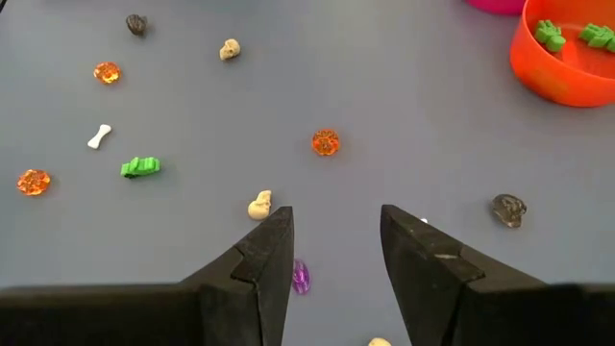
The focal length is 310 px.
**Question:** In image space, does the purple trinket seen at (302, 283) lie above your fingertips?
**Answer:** no

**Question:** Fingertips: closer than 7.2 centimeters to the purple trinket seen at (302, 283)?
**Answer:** no

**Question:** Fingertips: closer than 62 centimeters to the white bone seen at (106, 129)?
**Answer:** yes

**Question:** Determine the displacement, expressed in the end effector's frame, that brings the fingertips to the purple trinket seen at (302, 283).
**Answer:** 1.3 centimeters to the left; 9.7 centimeters down; 8.4 centimeters forward

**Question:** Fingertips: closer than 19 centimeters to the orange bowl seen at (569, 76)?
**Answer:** no

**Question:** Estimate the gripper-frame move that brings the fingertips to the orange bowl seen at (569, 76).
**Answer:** 18.8 centimeters to the right; 4.1 centimeters up; 14.8 centimeters forward

